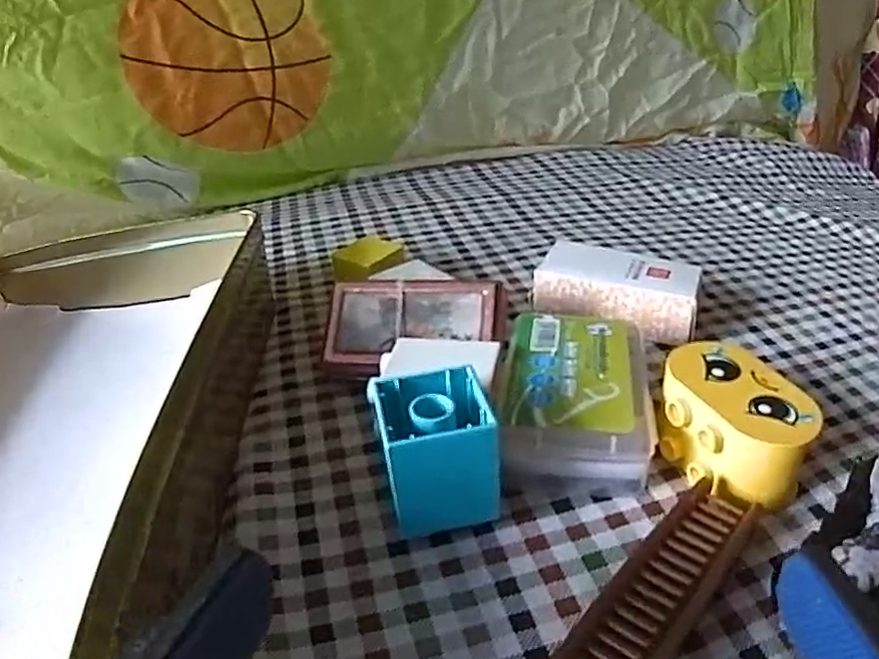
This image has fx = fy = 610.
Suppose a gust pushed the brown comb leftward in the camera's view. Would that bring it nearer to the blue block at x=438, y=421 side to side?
yes
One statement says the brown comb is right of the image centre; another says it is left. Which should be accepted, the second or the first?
the first
